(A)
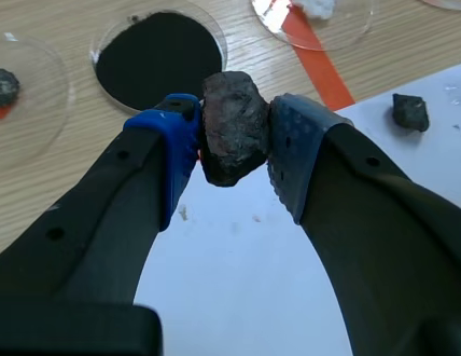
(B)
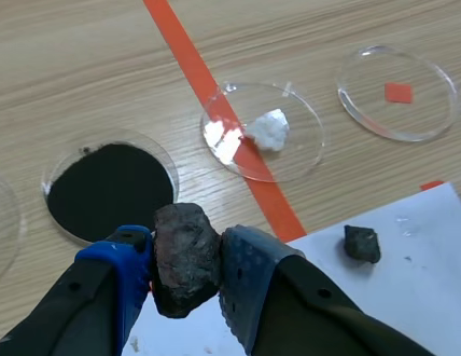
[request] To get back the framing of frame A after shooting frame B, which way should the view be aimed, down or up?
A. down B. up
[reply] A
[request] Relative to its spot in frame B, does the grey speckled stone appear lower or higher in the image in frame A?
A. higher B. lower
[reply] A
